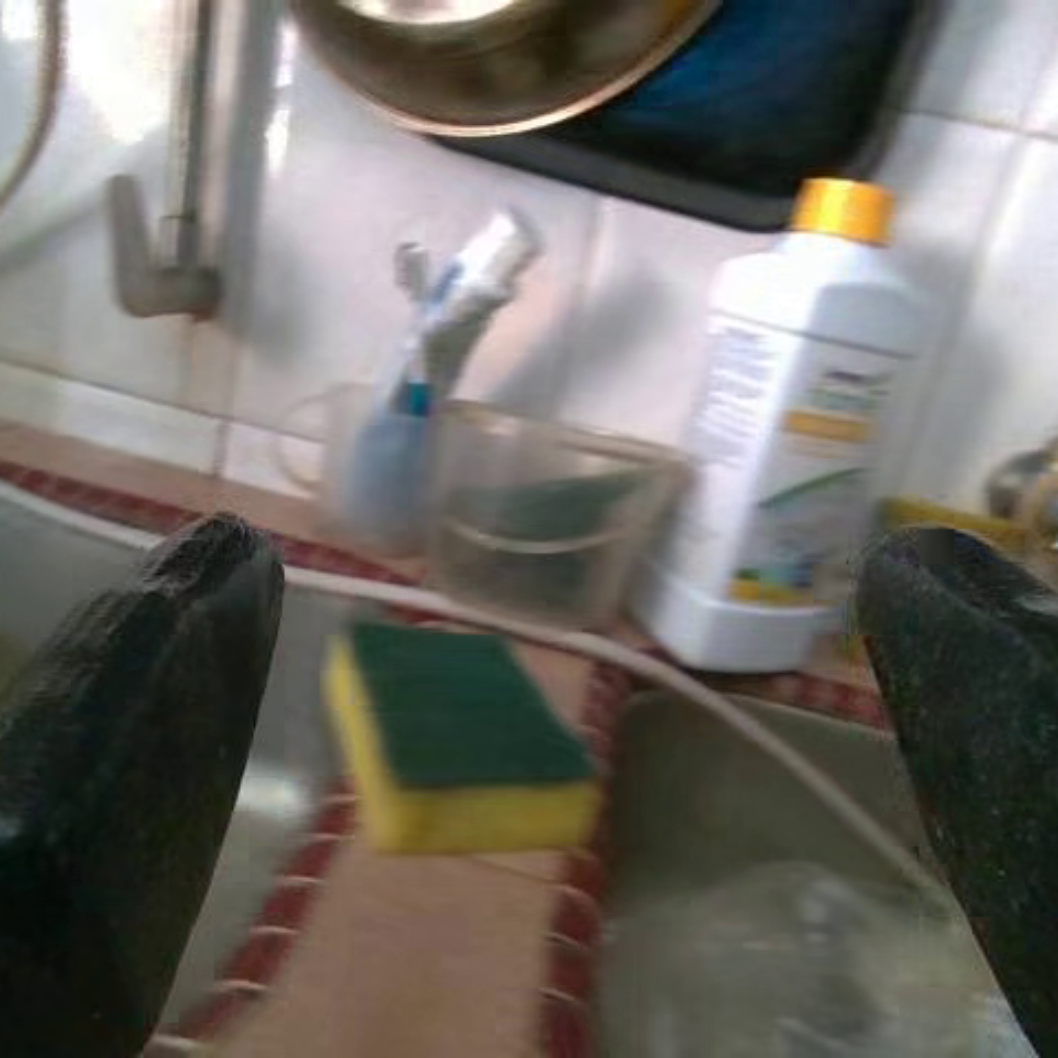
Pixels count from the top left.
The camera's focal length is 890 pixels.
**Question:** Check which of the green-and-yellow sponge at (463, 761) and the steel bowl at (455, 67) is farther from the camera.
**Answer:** steel bowl

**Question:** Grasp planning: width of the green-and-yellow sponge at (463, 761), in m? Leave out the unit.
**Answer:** 0.079

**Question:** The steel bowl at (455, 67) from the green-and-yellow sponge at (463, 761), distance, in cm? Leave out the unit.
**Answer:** 30.7

